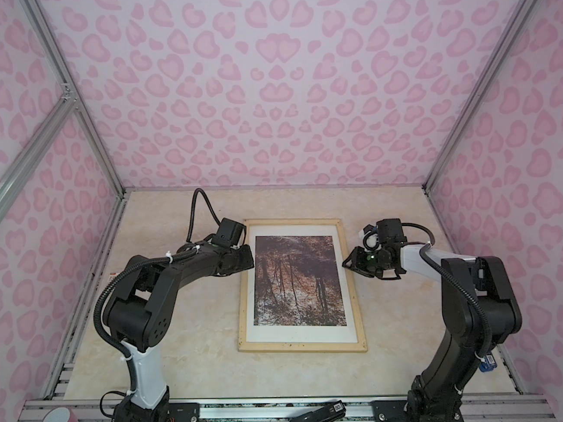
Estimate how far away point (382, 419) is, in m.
0.745
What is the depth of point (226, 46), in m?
0.884
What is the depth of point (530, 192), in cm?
82.9
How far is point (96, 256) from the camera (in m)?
1.097
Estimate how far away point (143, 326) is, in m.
0.499
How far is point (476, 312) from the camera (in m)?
0.486
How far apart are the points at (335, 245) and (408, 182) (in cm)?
45.3
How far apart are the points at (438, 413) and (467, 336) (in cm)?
25.8
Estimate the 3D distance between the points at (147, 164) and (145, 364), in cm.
78.2
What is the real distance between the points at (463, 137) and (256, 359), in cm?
95.2
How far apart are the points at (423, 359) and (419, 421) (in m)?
0.193
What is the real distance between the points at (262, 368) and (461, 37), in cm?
101.3
